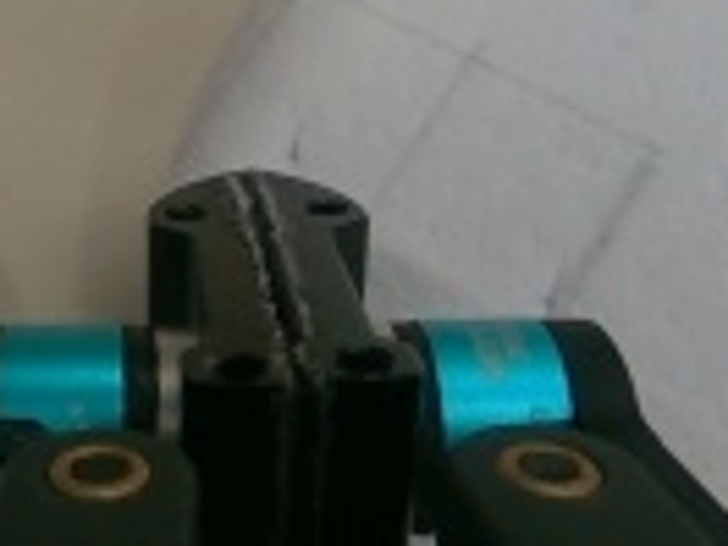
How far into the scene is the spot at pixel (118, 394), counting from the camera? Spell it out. Seventy-nine millimetres.
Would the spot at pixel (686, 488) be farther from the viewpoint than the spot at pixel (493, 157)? No.
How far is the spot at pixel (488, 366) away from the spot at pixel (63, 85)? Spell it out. Forty-two millimetres.
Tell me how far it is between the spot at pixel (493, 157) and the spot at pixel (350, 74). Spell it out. Seventeen millimetres.
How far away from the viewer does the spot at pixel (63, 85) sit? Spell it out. Ninety-eight millimetres.
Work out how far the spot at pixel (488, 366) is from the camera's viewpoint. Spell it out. Eighty-two millimetres.
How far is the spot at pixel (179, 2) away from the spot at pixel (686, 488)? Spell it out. Sixty millimetres.
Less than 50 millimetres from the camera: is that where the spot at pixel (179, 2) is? No.
